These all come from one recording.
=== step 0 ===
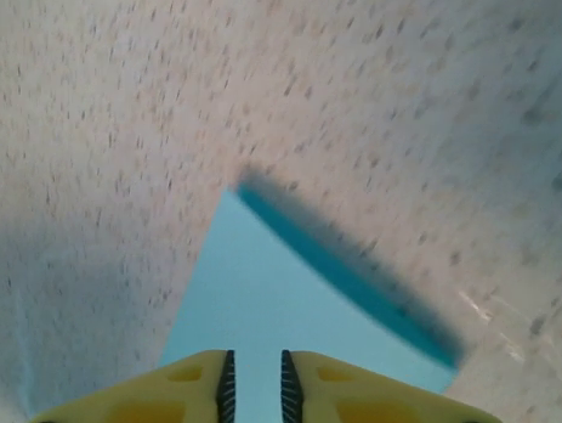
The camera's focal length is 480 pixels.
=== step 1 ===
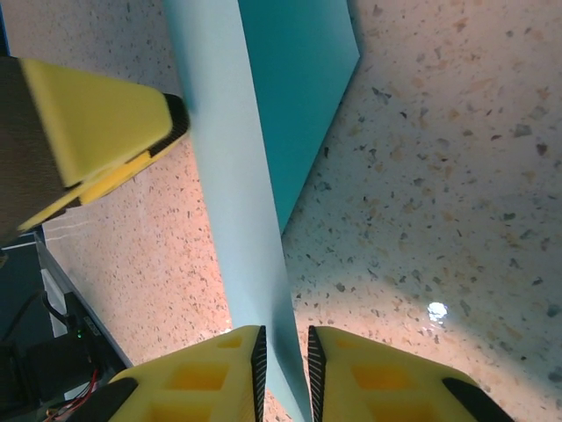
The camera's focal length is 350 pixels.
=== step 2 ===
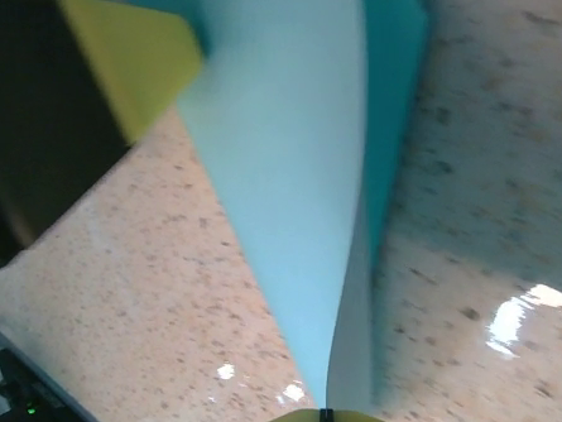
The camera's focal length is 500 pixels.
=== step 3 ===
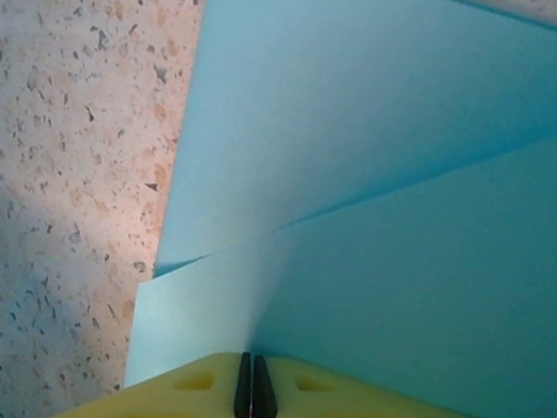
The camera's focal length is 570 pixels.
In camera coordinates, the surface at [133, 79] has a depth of 0.101 metres.
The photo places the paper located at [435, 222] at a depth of 0.072 metres.
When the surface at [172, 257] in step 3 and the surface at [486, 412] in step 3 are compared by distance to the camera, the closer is the surface at [486, 412] in step 3.
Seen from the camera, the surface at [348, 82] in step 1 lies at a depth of 0.104 metres.
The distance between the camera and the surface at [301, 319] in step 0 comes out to 0.164 metres.
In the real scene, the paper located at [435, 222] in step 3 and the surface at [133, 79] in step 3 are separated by 0.060 metres, point to point.
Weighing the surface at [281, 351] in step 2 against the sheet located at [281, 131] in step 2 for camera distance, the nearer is the sheet located at [281, 131] in step 2.
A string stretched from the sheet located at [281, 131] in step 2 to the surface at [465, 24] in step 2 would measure 0.057 metres.
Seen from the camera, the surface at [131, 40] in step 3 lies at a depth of 0.099 metres.
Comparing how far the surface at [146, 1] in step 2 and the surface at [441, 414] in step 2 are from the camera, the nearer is the surface at [441, 414] in step 2.
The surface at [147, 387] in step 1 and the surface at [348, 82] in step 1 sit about 0.094 metres from each other.
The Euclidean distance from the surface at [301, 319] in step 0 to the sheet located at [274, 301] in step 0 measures 0.012 metres.
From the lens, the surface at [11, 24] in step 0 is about 0.281 metres away.
